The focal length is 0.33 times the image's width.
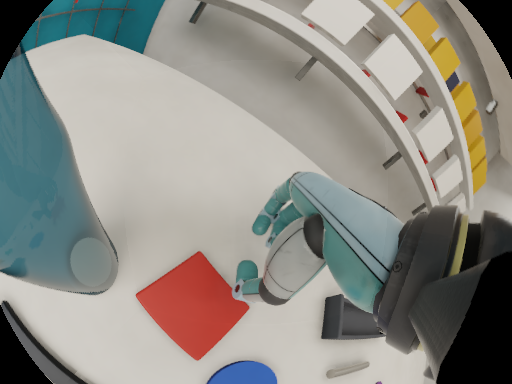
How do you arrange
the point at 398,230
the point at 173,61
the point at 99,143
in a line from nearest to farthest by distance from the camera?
1. the point at 398,230
2. the point at 99,143
3. the point at 173,61

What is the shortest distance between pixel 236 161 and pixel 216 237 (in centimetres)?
15.5

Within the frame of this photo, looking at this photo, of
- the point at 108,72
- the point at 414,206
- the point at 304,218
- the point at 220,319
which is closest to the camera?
the point at 304,218

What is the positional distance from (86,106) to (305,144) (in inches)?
53.08

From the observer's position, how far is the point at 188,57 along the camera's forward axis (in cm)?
99.2

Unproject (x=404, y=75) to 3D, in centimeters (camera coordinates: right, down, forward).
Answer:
(58.9, -46.2, 36.2)

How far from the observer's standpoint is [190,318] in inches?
4.82

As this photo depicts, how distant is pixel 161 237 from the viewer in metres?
0.16

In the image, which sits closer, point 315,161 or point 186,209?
point 186,209

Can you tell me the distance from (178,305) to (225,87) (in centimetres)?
137.7

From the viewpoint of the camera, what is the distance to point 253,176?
0.31 m

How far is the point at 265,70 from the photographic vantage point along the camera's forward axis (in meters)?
0.98

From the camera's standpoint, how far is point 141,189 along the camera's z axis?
0.17 m

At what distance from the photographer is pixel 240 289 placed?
12.9cm

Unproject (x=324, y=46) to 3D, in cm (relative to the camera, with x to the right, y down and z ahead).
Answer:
(25.9, -55.1, 43.1)

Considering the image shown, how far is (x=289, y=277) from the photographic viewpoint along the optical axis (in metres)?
0.09

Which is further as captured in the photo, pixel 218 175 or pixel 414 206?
pixel 414 206

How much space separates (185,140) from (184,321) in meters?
0.26

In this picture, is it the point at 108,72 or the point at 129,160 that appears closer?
the point at 129,160

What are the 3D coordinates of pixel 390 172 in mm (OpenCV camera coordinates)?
(1227, -178, 1189)

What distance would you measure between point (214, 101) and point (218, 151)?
0.682 feet

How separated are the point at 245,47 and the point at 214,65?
0.28m

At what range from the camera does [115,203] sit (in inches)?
5.70
